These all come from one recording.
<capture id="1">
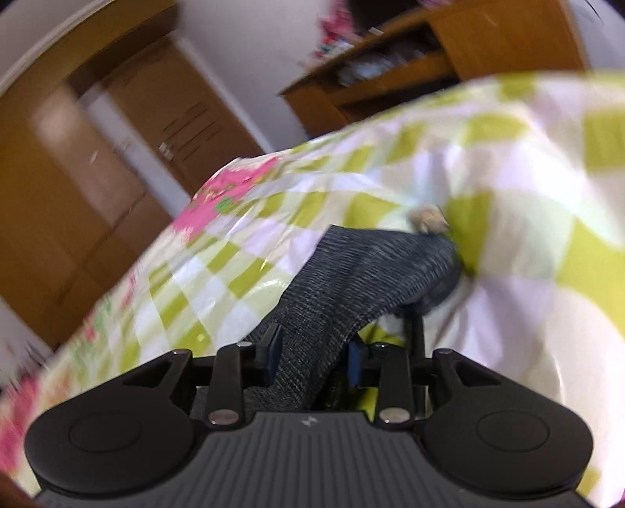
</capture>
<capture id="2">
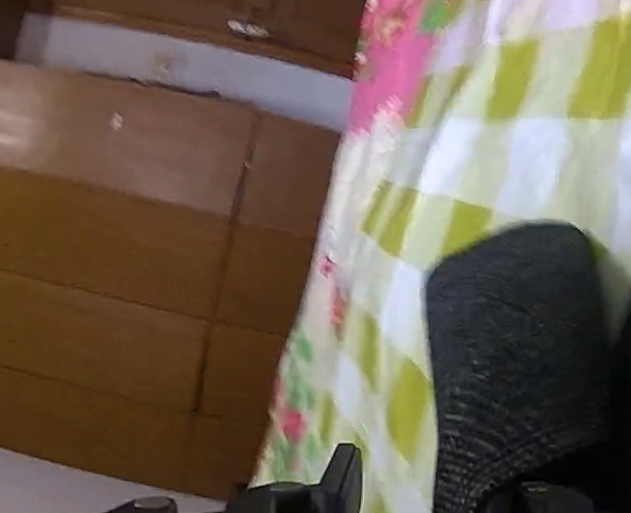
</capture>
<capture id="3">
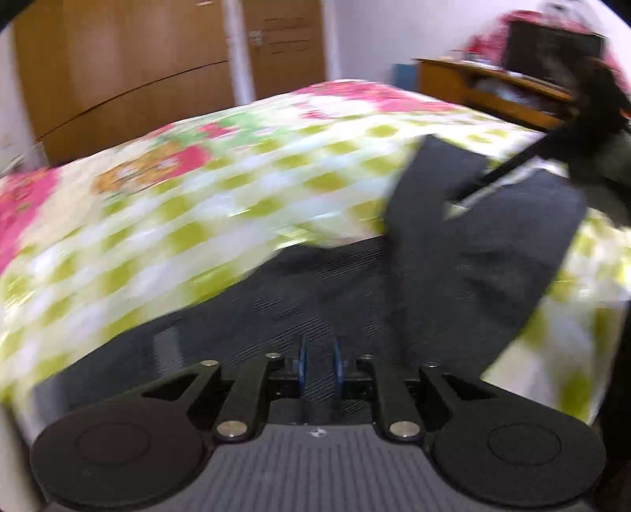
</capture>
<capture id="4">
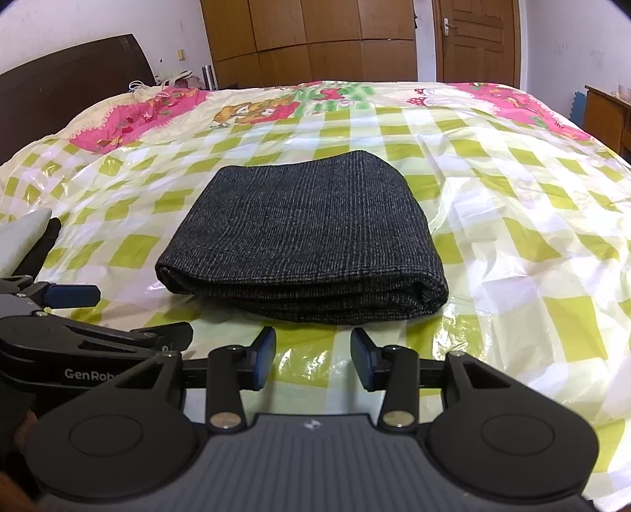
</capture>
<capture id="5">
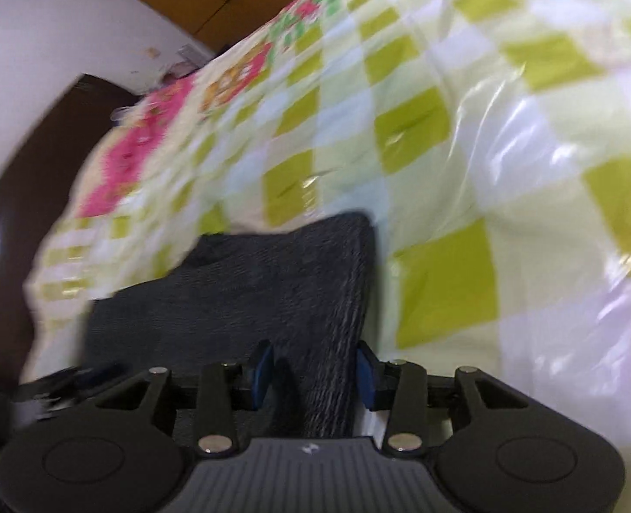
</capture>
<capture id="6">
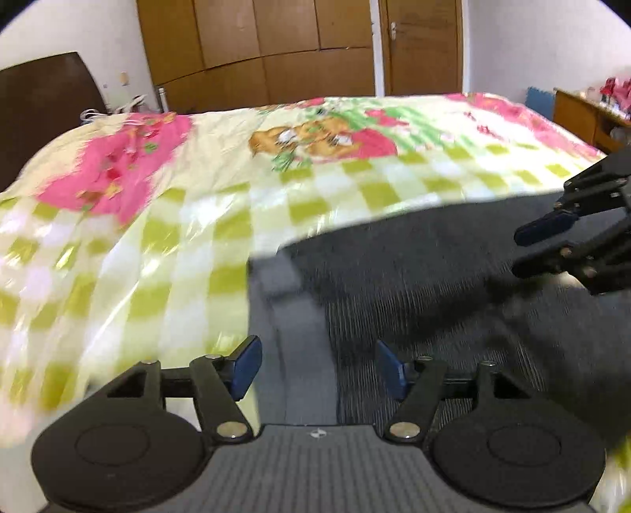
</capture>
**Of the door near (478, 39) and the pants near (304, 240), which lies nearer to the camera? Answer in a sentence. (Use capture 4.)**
Comparing how far the door near (478, 39) and the pants near (304, 240) are from the camera, the nearer is the pants.

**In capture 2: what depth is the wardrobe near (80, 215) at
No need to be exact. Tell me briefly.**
The depth of the wardrobe near (80, 215) is 231 cm.

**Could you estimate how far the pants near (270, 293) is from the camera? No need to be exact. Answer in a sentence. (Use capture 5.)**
From the lens, the pants near (270, 293) are about 18 cm away.

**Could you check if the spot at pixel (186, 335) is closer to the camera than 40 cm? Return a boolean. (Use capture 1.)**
true

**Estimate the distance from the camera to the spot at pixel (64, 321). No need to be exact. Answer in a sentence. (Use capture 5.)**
The spot at pixel (64, 321) has a depth from the camera of 71 cm.

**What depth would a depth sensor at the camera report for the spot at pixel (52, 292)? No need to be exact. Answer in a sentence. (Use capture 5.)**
The estimated depth of the spot at pixel (52, 292) from the camera is 73 cm.

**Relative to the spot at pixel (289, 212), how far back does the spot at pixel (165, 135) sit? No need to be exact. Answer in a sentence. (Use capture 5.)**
The spot at pixel (165, 135) is more remote from the camera than the spot at pixel (289, 212) by 67 cm.

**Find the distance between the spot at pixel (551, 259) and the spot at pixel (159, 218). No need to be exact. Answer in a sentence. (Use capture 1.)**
The vector from the spot at pixel (551, 259) to the spot at pixel (159, 218) has a length of 243 cm.

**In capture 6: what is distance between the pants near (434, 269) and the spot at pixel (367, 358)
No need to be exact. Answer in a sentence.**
The actual distance between the pants near (434, 269) and the spot at pixel (367, 358) is close to 13 cm.

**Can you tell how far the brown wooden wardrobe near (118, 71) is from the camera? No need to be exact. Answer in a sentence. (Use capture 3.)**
From where the picture was taken, the brown wooden wardrobe near (118, 71) is about 133 cm away.

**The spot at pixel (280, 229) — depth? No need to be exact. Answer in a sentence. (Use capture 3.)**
Looking through the camera, the spot at pixel (280, 229) is about 35 cm away.

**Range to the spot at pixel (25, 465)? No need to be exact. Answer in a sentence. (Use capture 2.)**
The spot at pixel (25, 465) is at a depth of 247 cm.

